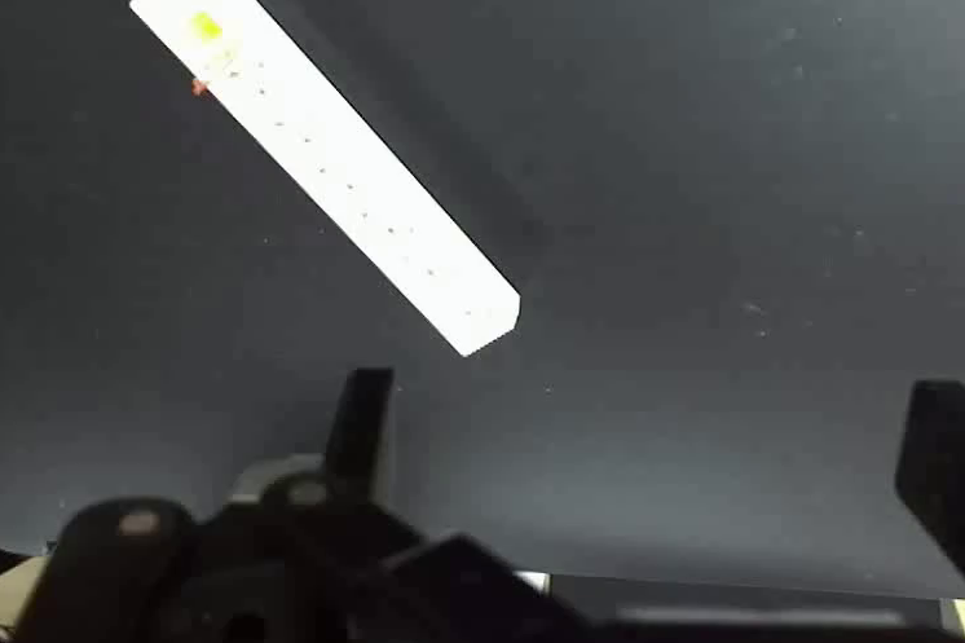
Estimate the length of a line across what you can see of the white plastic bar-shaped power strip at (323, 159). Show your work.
Real span ~ 6.2 cm
Opposite edges: (298, 183), (365, 121)
Span in pixels = sqrt((365 - 298)**2 + (183 - 121)**2) = 91 px
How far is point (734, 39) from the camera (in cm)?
58.4
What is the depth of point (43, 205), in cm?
71.8
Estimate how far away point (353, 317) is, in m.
0.744
